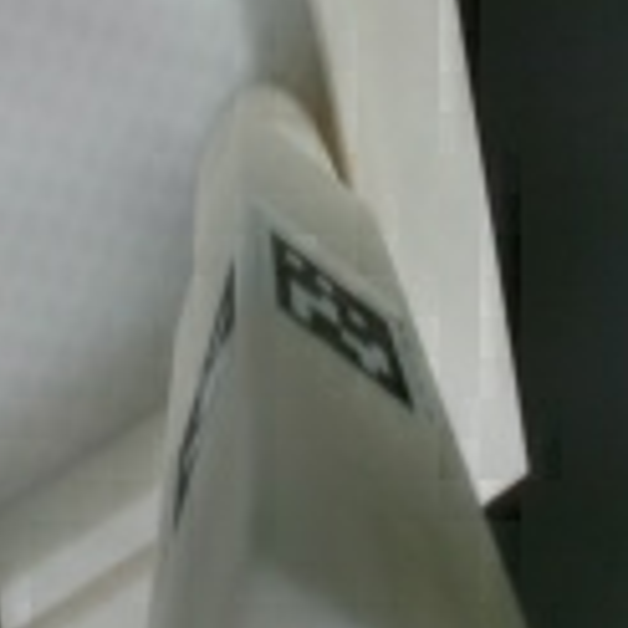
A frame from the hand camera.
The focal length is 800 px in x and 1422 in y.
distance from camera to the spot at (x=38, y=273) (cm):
19.2
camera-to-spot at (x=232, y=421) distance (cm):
8.4
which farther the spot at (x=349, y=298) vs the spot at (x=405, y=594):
spot at (x=349, y=298)
